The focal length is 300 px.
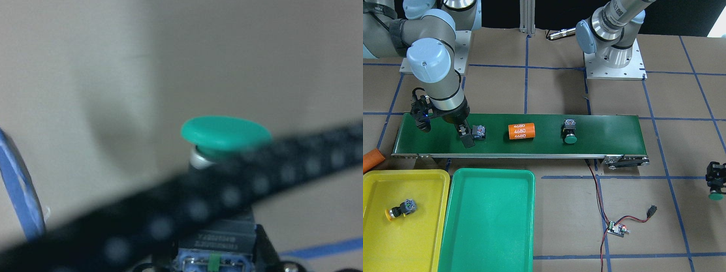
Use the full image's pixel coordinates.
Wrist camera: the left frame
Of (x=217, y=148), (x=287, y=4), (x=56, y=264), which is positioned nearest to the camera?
(x=56, y=264)

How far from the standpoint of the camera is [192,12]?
0.544 feet

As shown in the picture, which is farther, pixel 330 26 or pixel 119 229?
pixel 330 26

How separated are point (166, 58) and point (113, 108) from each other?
0.140ft

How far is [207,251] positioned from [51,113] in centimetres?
12.0

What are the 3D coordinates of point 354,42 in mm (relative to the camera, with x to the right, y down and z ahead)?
(98, -54, 170)

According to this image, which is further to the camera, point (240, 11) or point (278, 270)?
point (240, 11)

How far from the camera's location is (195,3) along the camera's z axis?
0.540 feet

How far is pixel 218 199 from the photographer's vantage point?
0.135m

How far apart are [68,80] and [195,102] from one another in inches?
2.93

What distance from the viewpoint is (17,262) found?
110 mm

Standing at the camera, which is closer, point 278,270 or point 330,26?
point 278,270

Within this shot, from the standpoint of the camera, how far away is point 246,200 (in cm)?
14.1

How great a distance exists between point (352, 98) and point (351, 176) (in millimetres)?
51

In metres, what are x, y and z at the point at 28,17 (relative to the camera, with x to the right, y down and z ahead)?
(-0.084, -0.065, 0.166)

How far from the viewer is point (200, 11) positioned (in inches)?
6.52

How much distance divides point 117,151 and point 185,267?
8.6cm

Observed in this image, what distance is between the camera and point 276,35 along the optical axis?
0.555 ft

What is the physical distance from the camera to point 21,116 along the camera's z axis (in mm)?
181

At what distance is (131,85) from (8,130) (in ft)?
0.260

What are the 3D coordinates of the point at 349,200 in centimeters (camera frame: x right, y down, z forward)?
(11.1, 4.3, 19.7)

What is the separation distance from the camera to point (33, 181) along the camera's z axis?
0.192 m

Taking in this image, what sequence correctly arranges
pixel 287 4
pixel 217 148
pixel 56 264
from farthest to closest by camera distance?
1. pixel 287 4
2. pixel 217 148
3. pixel 56 264
